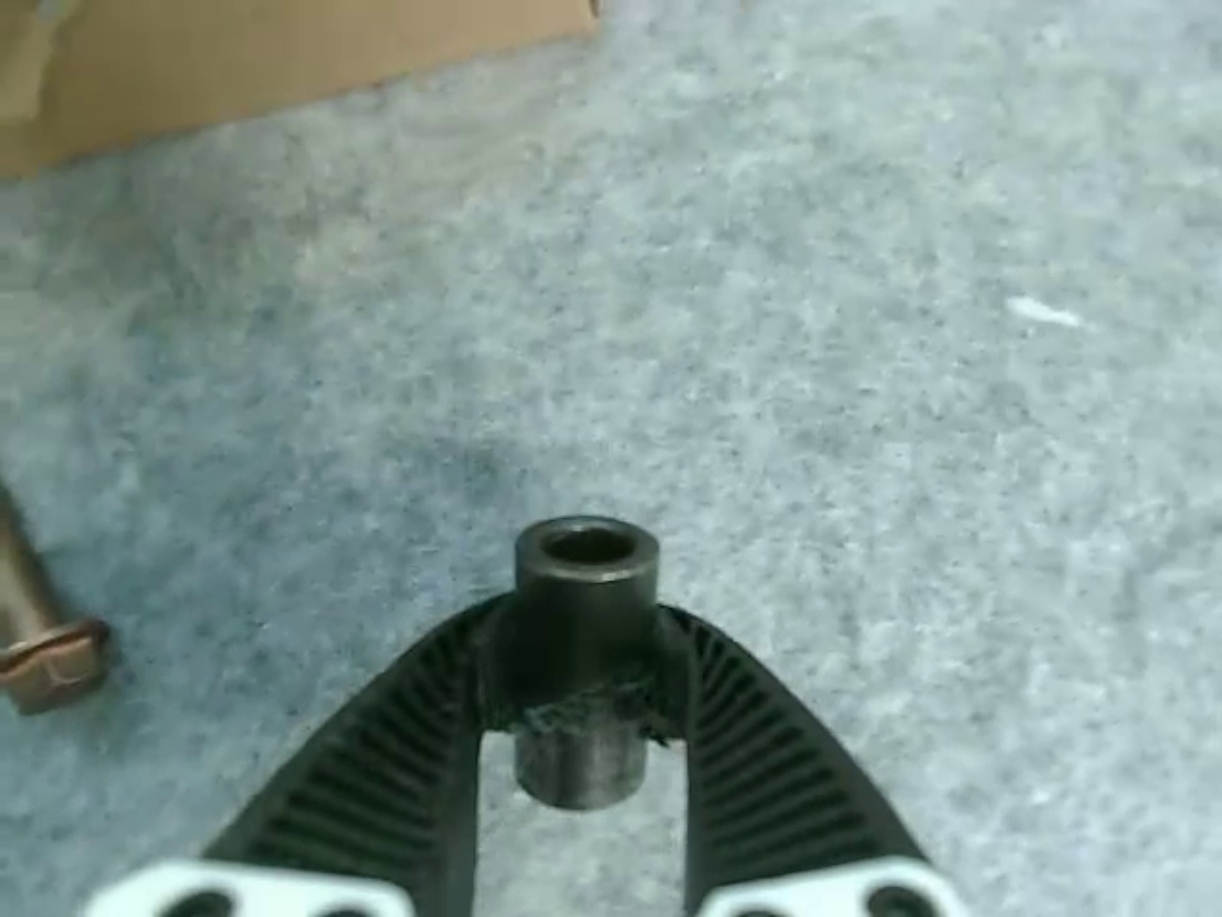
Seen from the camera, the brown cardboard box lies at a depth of 13.9 cm.
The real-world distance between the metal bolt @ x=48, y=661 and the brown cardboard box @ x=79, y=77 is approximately 9.7 cm.
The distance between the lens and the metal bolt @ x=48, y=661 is 14.8 cm.
